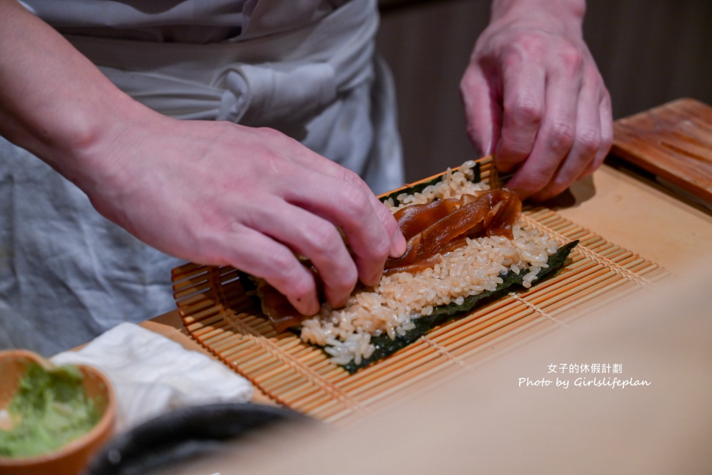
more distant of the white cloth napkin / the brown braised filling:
the brown braised filling
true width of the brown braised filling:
0.036 meters
